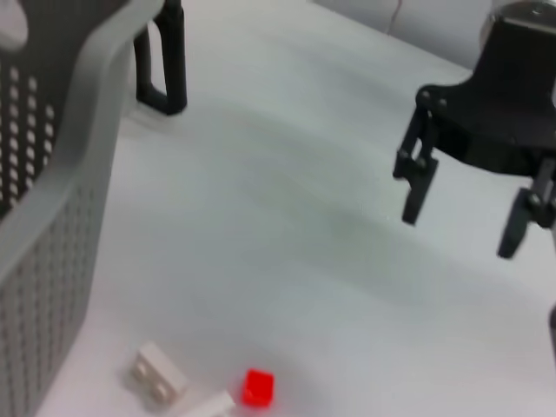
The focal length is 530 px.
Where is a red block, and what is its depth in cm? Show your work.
Location: (257, 388)
Endpoints: (244, 385), (272, 392)
Span in the image = √((272 − 244)² + (392 − 385)²) = 29 px
Physical span ≈ 1.7 cm
Distance from the camera = focal length × physical span / span in the image = 530 × 1.7 / 29 = 31.1 cm
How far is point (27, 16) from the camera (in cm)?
23.5
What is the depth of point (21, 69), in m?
0.251
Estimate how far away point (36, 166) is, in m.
0.282
